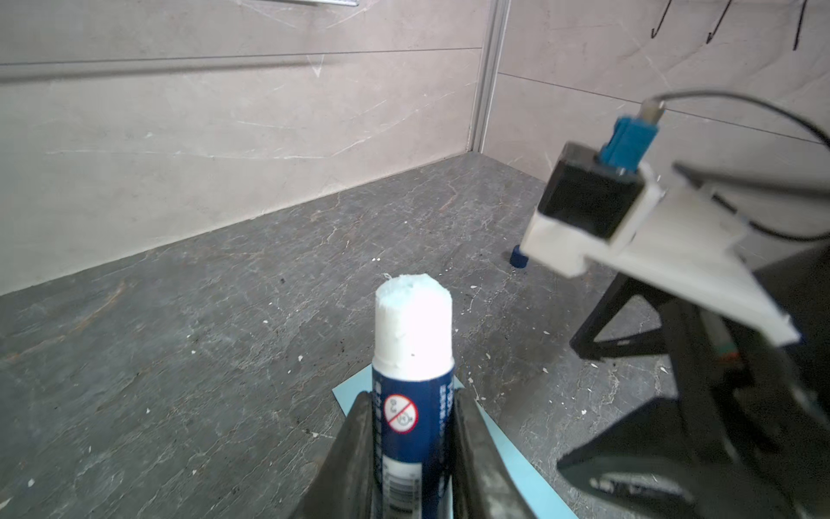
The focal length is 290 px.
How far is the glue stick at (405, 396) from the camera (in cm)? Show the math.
Actual size ≈ 2.2 cm
Opposite edges: (373, 396), (452, 396)
Apparent size = 452 − 373 = 79 px
Depth = focal length × actual size ÷ apparent size = 290 × 2.2 ÷ 79 = 8.1 cm
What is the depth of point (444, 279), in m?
0.418
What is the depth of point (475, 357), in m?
0.324
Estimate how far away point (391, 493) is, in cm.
6.3
